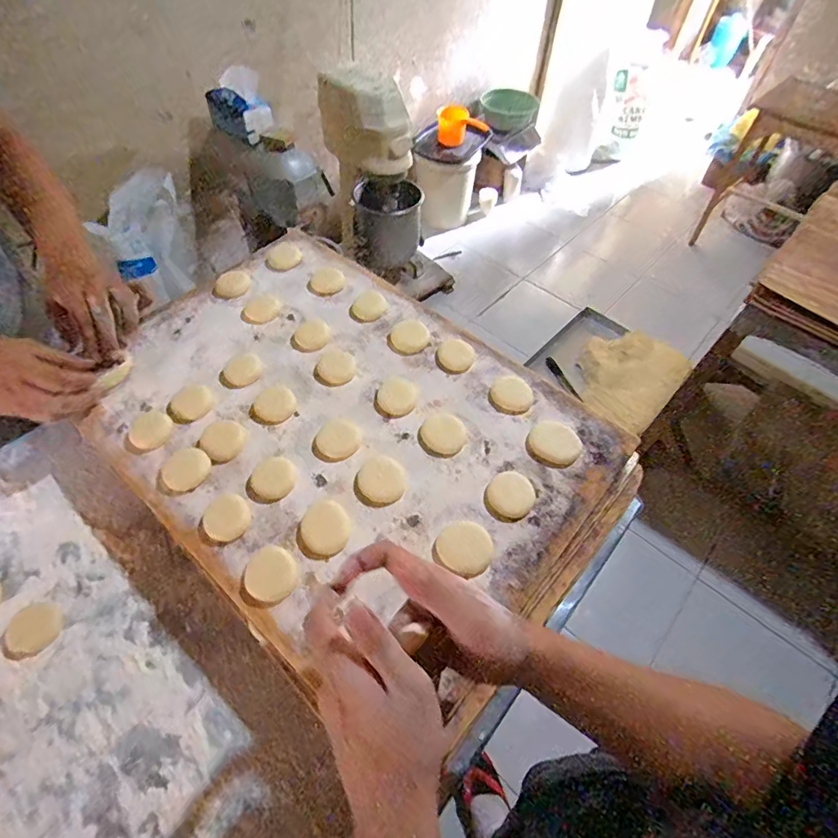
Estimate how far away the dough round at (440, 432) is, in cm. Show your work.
Edge pixels: (418, 435), (468, 435)
Physical size: about 5.8 cm
Apparent size = 468 - 418 = 50 px
Focal length: about 480 px
Depth = focal length * physical size / apparent size = 480 * 5.8 / 50 = 55.7 cm
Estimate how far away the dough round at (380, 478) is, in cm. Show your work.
Edge pixels: (354, 481), (407, 481)
Physical size: about 5.7 cm
Apparent size = 407 - 354 = 53 px
Depth = focal length * physical size / apparent size = 480 * 5.7 / 53 = 51.6 cm
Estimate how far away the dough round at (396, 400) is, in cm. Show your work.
Edge pixels: (374, 397), (418, 397)
Physical size: about 5.3 cm
Apparent size = 418 - 374 = 44 px
Depth = focal length * physical size / apparent size = 480 * 5.3 / 44 = 57.8 cm
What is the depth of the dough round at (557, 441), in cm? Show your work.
Edge pixels: (525, 443), (582, 443)
Physical size: about 6.5 cm
Apparent size = 582 - 525 = 57 px
Depth = focal length * physical size / apparent size = 480 * 6.5 / 57 = 54.7 cm
